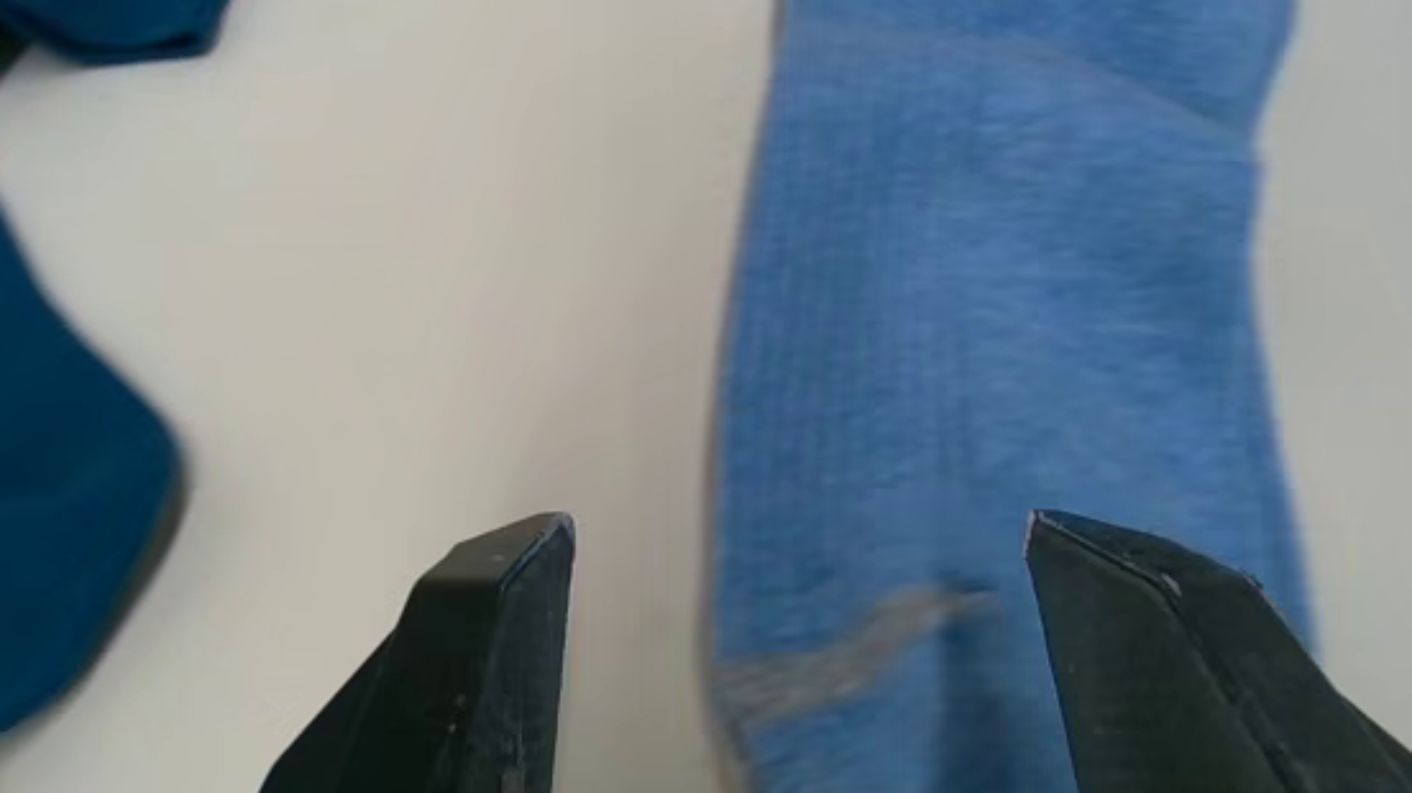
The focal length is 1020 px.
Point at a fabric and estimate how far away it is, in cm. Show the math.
Position in the image: (993, 326)
Edges: (723, 399), (1268, 416)
Size in the image = √((1268 − 723)² + (416 − 399)²) = 545 px
Physical size ≈ 8.1 cm
Distance from the camera = focal length × physical size / size in the image = 1020 × 8.1 / 545 = 15.2 cm
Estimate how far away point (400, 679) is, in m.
0.067
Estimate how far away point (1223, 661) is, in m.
0.066
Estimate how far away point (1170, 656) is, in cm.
7.0
